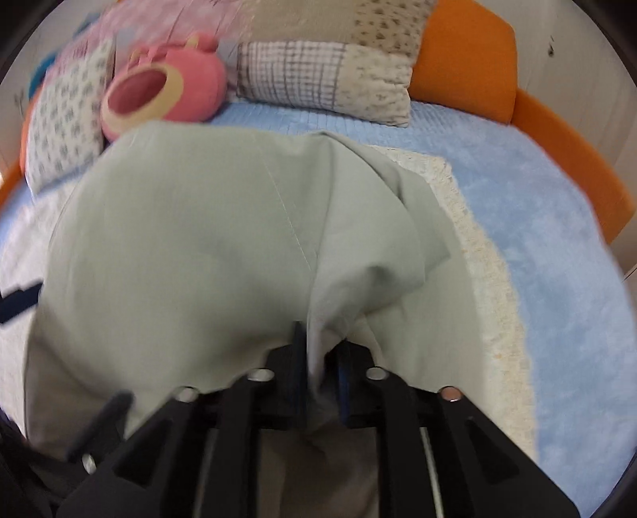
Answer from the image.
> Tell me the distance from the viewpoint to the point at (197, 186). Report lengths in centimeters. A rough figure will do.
12 cm
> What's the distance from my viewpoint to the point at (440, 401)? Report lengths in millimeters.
62 mm
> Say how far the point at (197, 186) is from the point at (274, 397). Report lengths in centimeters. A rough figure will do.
11 cm
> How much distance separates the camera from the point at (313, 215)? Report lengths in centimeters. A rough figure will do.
13 cm
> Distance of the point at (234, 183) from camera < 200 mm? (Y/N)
Y
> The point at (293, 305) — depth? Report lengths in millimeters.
133 mm
